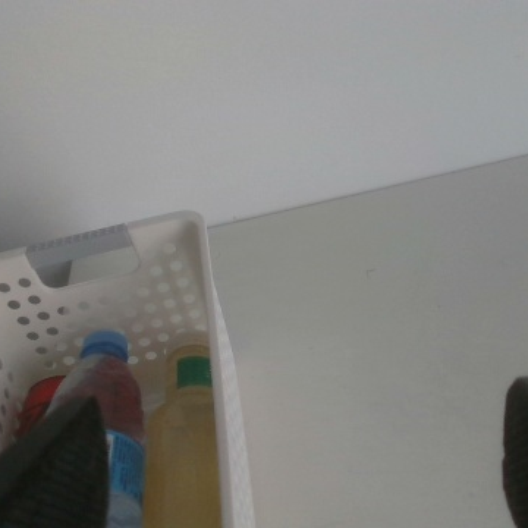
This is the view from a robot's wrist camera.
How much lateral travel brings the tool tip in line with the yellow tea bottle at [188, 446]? 6.5 cm left
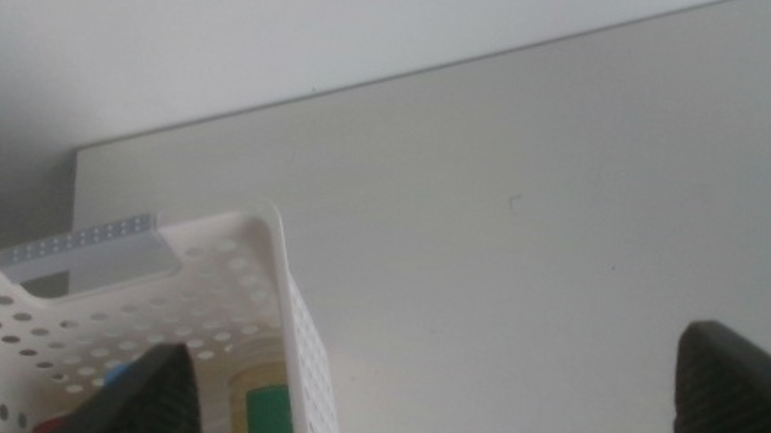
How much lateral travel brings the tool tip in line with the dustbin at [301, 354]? 5.0 cm left
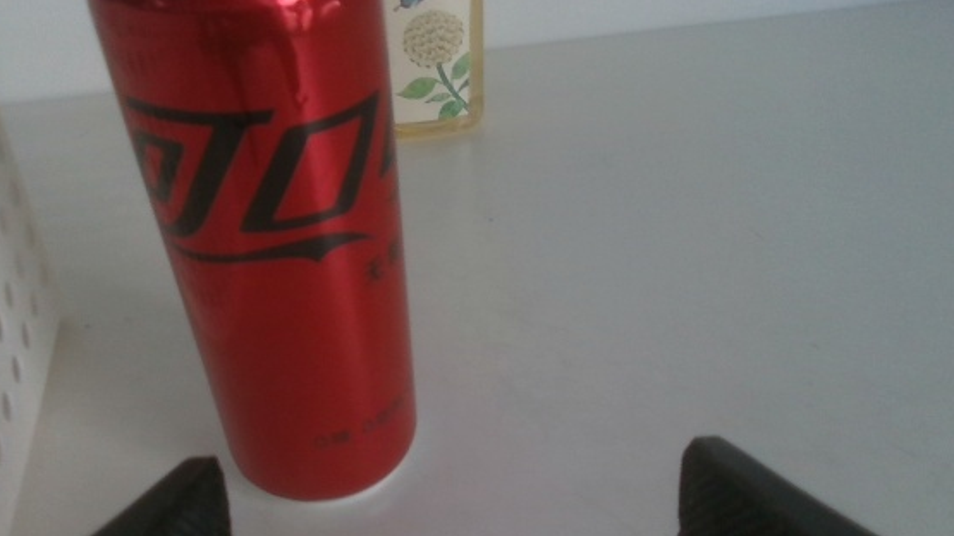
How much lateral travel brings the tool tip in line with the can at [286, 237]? 3.4 cm left
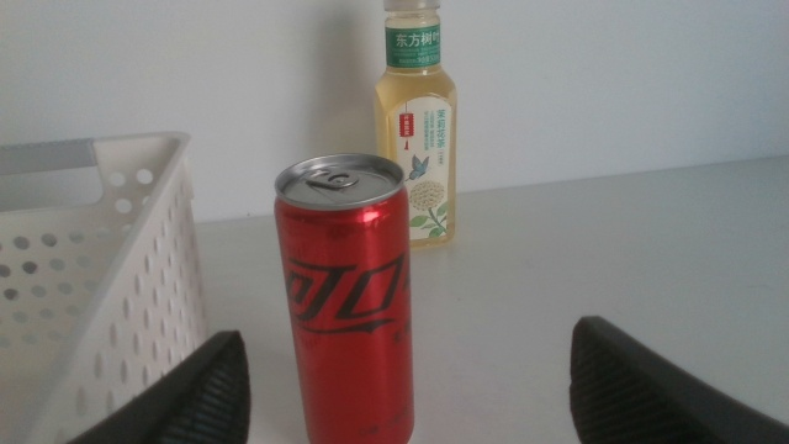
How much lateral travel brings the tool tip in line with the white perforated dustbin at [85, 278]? 19.7 cm left
